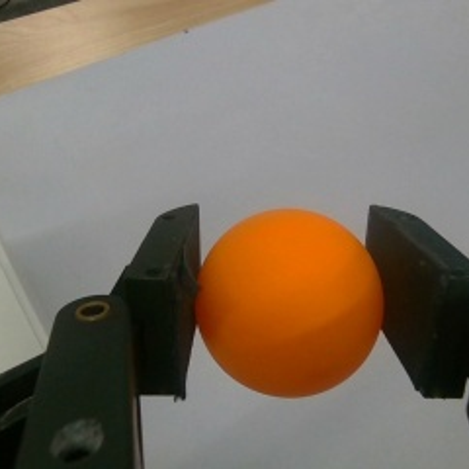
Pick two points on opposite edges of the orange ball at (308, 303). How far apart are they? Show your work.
Real size ≈ 4.1 cm
Endpoints: (196, 303), (382, 303)
Size in the image = 382 - 196 = 186 px
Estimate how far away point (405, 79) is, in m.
0.36
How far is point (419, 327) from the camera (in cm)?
8.1
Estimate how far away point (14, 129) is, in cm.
29.3
